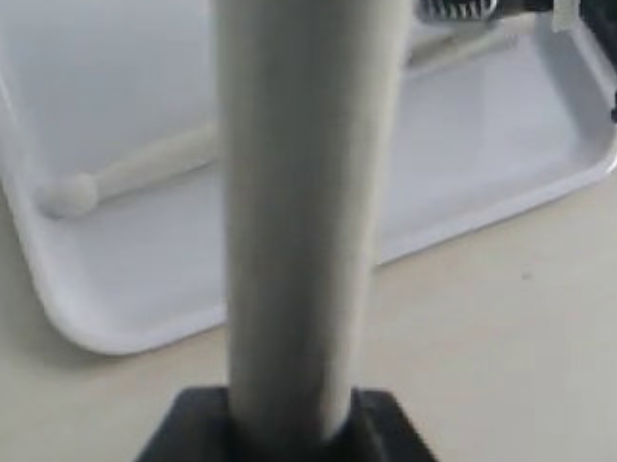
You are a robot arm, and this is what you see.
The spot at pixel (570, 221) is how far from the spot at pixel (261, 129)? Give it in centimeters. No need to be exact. It's about 35 centimeters.
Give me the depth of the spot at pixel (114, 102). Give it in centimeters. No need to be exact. Somewhere near 38 centimeters.
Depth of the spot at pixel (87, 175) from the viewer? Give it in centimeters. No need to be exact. Around 37 centimeters.
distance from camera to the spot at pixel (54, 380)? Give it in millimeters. About 344 millimeters from the camera.
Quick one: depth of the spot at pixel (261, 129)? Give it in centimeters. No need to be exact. The camera is 7 centimeters from the spot at pixel (261, 129).
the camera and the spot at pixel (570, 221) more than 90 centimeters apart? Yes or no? no
